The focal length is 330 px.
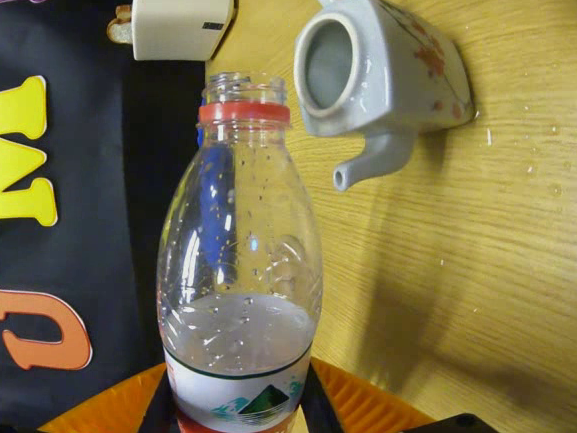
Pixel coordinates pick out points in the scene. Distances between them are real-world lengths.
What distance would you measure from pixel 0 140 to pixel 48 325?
1.656 feet

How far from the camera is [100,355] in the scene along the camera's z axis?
1.992ft

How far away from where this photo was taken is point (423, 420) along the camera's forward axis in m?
0.079

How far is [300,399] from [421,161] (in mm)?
149

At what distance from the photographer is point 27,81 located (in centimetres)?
45.7

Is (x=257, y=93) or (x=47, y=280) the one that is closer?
(x=257, y=93)

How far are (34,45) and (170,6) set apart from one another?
43.2 centimetres

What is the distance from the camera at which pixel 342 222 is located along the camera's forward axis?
0.245m

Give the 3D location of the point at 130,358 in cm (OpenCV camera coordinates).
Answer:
(-37.4, 39.3, 63.6)

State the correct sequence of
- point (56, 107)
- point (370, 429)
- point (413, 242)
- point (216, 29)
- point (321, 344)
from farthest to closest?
point (56, 107)
point (216, 29)
point (321, 344)
point (413, 242)
point (370, 429)

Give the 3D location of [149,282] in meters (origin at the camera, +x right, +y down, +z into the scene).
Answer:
(-0.298, 0.162, 0.630)

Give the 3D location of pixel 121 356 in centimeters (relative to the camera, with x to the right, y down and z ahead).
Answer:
(-39.5, 38.6, 62.7)

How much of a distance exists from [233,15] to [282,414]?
55.5 centimetres

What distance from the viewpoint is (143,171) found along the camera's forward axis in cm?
59.3

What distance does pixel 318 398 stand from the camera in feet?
0.328

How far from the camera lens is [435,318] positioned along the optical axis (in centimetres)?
16.1

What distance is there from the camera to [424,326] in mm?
169

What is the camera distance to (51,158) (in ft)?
1.678

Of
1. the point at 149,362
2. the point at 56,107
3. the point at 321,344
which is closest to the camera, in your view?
the point at 321,344

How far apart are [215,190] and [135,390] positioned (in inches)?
3.64

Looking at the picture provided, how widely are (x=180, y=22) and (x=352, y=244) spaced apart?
0.398 metres

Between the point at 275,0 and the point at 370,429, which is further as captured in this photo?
the point at 275,0

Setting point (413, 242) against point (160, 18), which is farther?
point (160, 18)
